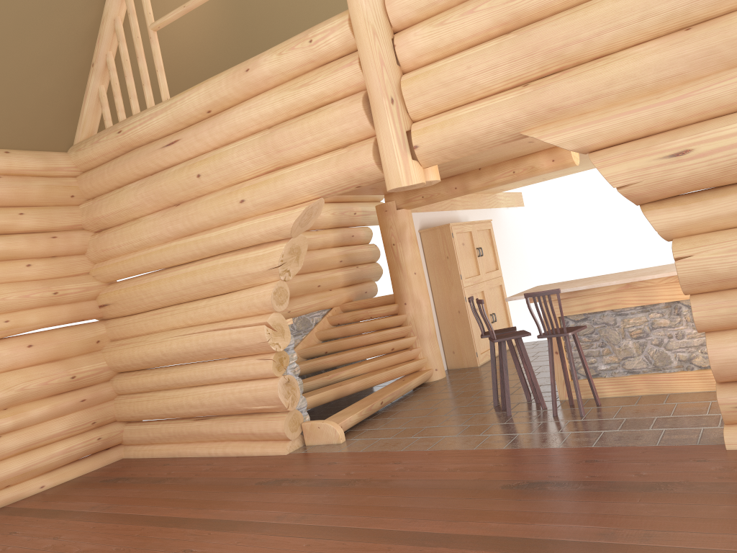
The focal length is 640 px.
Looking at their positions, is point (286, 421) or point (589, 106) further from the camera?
point (286, 421)

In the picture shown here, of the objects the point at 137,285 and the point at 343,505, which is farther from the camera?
the point at 137,285

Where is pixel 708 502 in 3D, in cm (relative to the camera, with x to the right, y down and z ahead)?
(214, 142, 402)

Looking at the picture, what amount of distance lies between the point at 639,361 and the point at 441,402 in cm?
263

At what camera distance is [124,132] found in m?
8.33

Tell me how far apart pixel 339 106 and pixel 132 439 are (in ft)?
18.3

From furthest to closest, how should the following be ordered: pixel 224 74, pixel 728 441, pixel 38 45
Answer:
pixel 38 45 → pixel 224 74 → pixel 728 441

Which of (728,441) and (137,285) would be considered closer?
(728,441)

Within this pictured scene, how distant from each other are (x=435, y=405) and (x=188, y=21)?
6636 millimetres

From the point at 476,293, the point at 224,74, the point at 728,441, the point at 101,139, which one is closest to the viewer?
the point at 728,441

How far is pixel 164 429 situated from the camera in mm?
8546

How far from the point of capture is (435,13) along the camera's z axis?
5.97m

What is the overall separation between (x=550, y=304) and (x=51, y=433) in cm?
643

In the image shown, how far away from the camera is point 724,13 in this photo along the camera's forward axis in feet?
15.5

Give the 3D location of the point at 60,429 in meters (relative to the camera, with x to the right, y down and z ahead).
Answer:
(-4.02, 2.00, 8.34)

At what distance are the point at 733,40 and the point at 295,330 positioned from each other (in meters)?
6.89

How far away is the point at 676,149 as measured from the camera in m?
4.81

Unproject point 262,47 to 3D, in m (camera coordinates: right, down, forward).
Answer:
(-1.82, -3.92, 10.94)

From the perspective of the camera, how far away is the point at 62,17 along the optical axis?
805cm

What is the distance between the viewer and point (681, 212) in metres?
4.96

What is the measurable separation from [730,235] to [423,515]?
3.09 meters

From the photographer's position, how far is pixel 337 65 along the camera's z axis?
6.52 meters

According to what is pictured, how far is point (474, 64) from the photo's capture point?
5640 millimetres
